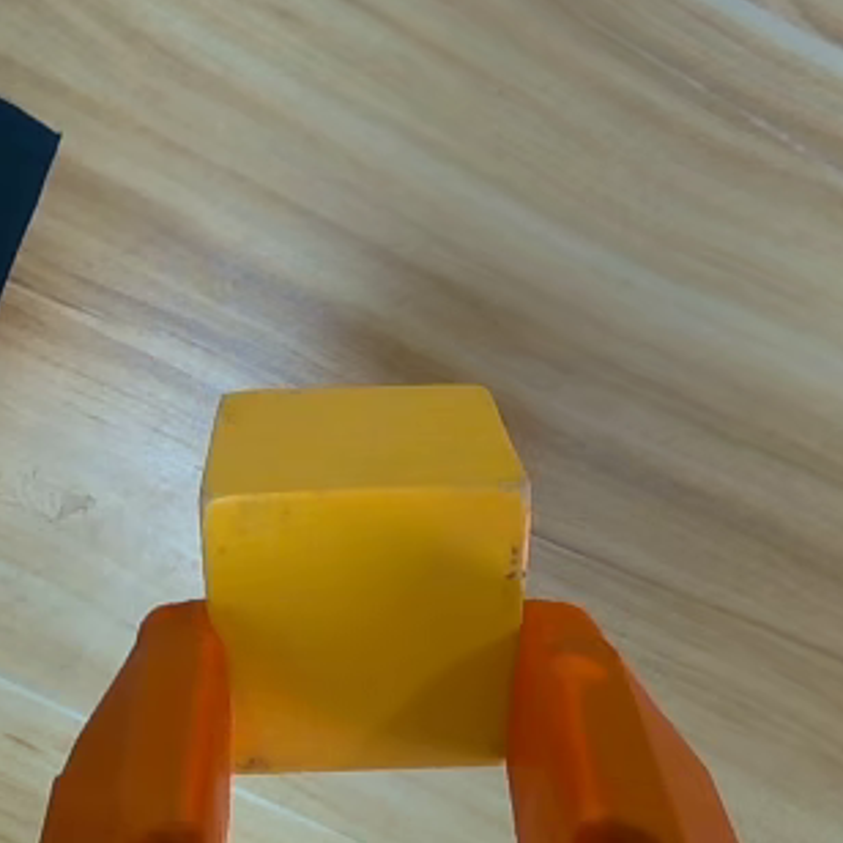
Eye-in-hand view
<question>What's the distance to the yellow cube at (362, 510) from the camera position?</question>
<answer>Around 126 mm</answer>
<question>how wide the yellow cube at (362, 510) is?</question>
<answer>Around 39 mm</answer>
